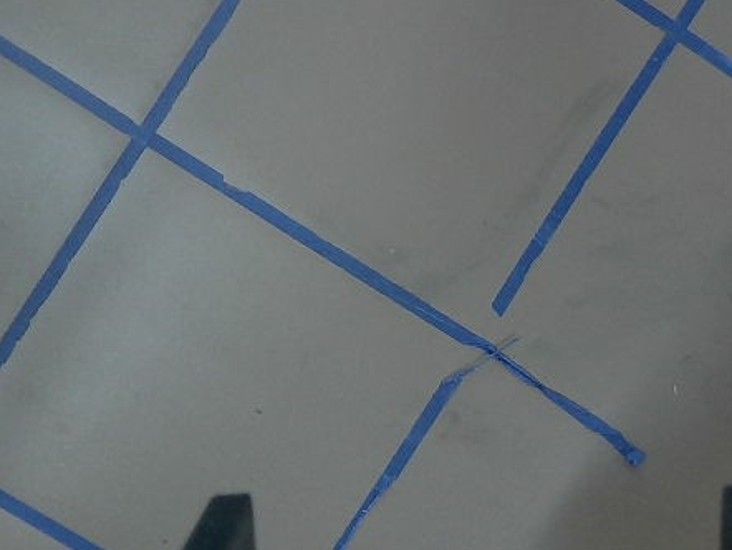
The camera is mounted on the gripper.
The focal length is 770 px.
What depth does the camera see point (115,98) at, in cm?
48.0 cm

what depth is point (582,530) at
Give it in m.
0.508 m

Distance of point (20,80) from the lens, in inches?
18.9 in

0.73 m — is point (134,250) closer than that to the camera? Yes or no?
Yes

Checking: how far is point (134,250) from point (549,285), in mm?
262 mm

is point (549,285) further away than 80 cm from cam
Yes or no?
No

